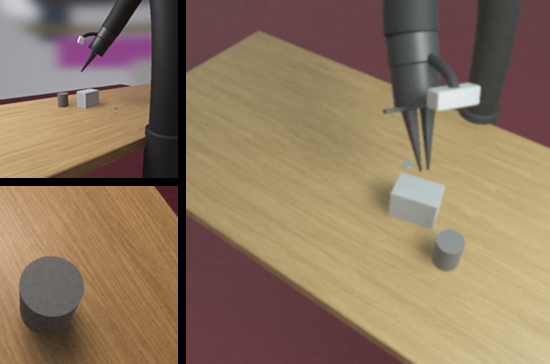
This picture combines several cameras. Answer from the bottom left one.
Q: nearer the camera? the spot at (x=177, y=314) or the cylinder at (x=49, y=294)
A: The cylinder at (x=49, y=294) is closer.
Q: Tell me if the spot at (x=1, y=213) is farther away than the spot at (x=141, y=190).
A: No
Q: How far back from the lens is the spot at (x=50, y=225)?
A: About 285 mm from the camera.
